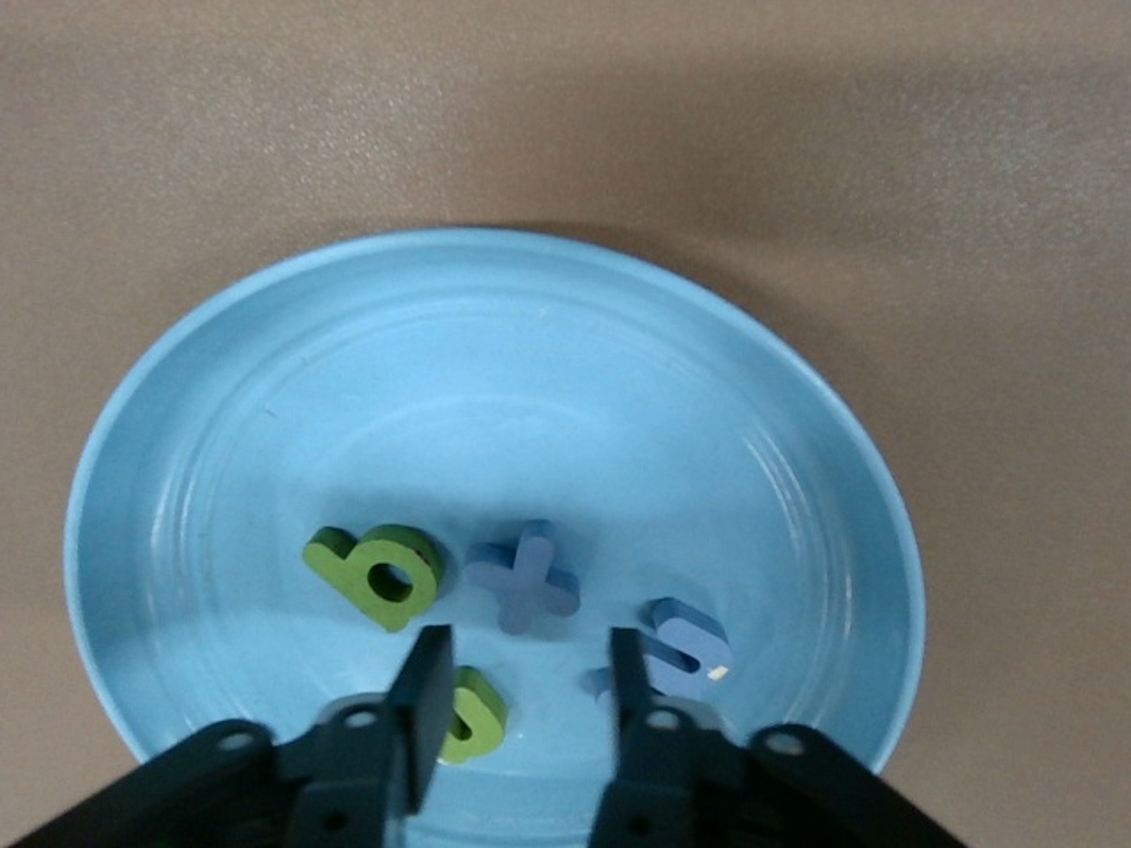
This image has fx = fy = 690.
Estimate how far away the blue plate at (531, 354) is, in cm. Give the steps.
Physical size ≈ 18.5 cm
Edge pixels: (66, 538), (914, 538)
Apparent size = 914 − 66 = 848 px
Distance = focal length × physical size / apparent size = 690 × 18.5 / 848 = 15.1 cm
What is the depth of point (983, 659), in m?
0.185
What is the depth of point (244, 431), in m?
0.161
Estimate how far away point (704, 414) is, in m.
0.153
